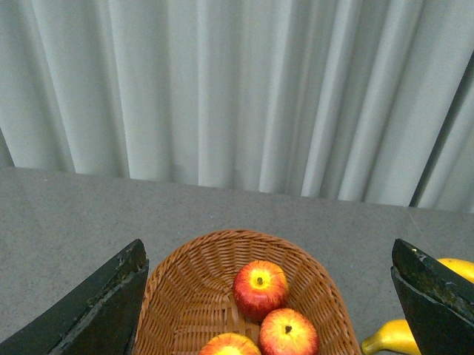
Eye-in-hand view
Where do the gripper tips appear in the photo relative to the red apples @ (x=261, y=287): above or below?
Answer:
above
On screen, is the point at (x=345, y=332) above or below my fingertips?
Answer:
below
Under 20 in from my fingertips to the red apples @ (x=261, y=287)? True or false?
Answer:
true
